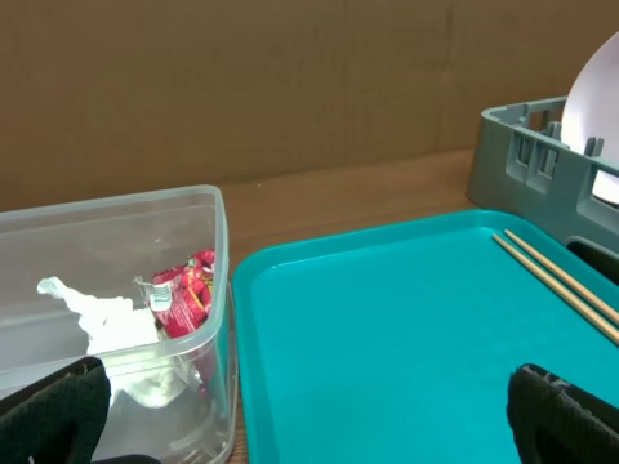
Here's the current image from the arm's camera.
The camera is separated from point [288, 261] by 16.3 in.
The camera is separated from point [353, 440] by 9.9 in.
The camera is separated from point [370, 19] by 21.1 in.
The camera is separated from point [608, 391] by 10.4 in.
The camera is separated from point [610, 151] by 16.6 in.
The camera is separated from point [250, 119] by 22.6 in.
